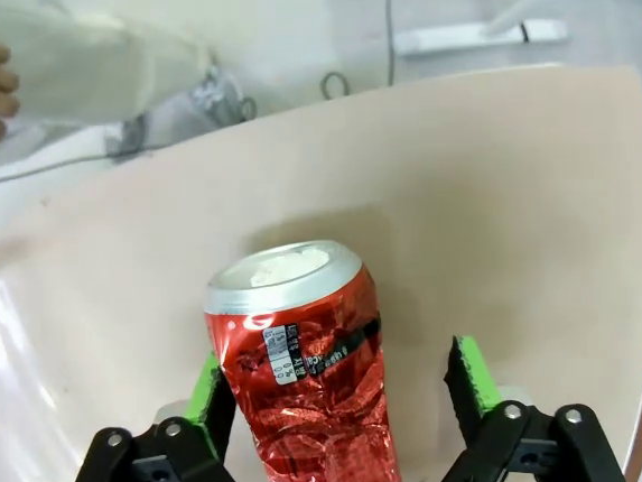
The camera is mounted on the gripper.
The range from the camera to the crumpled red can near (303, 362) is 4.0 inches.
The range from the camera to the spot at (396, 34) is 31.9 inches.
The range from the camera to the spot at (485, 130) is 5.2 inches.
